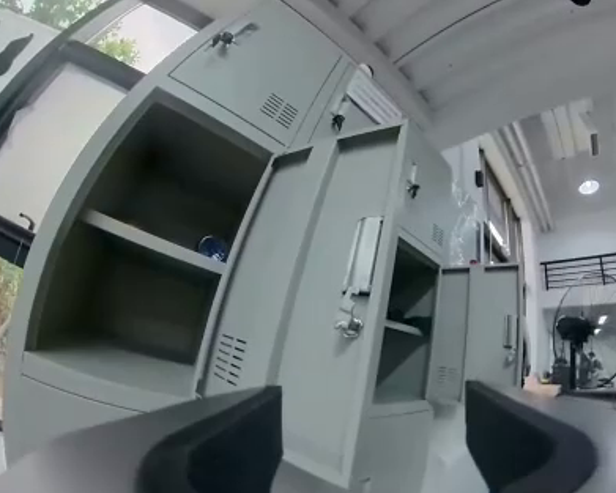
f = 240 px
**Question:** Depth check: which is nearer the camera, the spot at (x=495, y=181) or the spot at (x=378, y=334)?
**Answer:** the spot at (x=378, y=334)

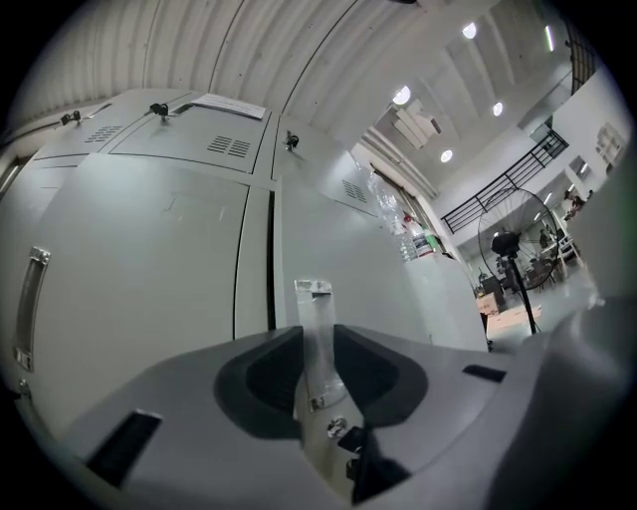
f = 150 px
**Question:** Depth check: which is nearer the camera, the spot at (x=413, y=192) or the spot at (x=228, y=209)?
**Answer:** the spot at (x=228, y=209)

